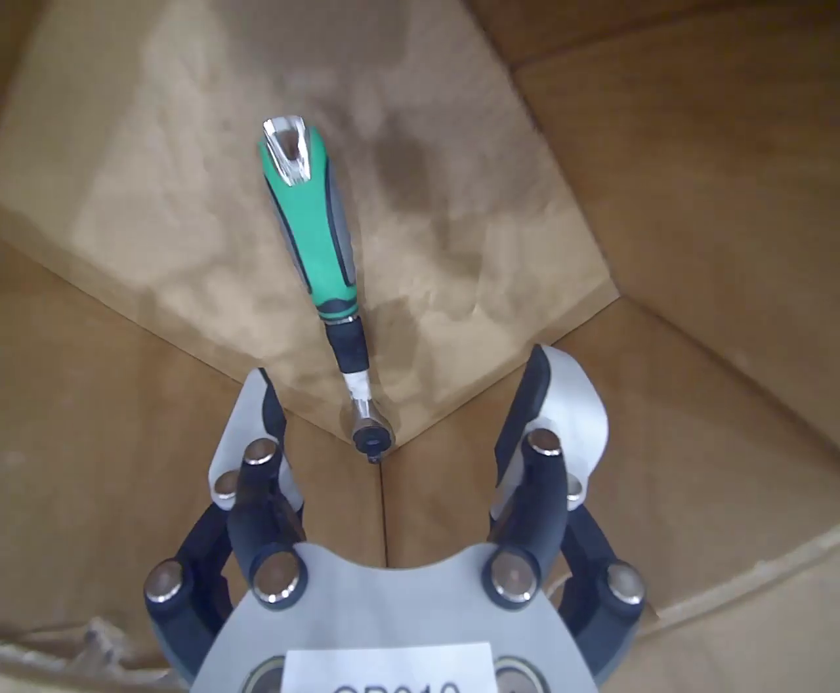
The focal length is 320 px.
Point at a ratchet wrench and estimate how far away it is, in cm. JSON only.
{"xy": [314, 237], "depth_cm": 13.6}
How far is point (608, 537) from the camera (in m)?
0.128
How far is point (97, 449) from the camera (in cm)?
12.3
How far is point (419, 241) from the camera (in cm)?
16.6
